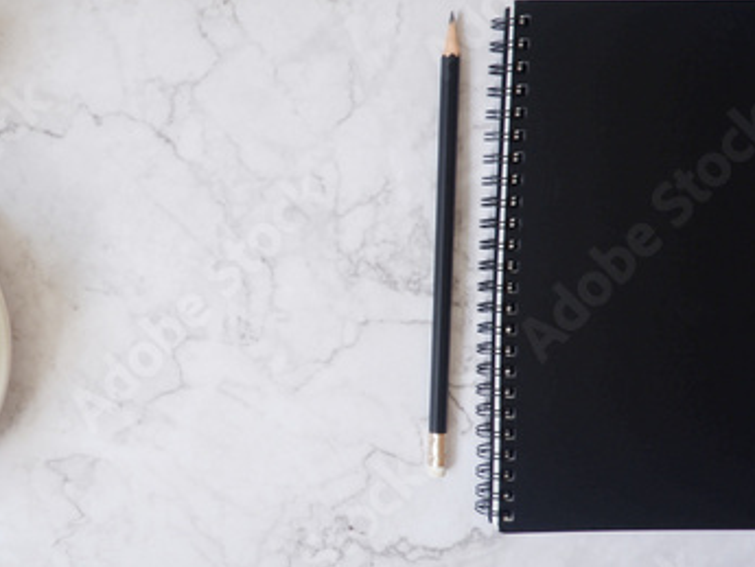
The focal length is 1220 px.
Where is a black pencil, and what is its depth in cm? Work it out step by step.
Position in the image: (445, 259)
Edge pixels: (436, 473), (454, 18)
Span in the image = sqrt((454 - 436)**2 + (473 - 18)**2) = 455 px
Physical span ~ 18.6 cm
Depth = focal length * physical span / span in the image = 1220 * 18.6 / 455 = 49.9 cm
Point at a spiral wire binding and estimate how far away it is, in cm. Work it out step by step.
Position in the image: (500, 276)
Edge pixels: (491, 517), (508, 9)
Span in the image = sqrt((508 - 491)**2 + (517 - 9)**2) = 508 px
Physical span ~ 20.7 cm
Depth = focal length * physical span / span in the image = 1220 * 20.7 / 508 = 49.7 cm
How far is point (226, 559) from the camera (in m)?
0.512
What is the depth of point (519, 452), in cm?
49.8
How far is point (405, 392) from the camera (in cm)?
50.6
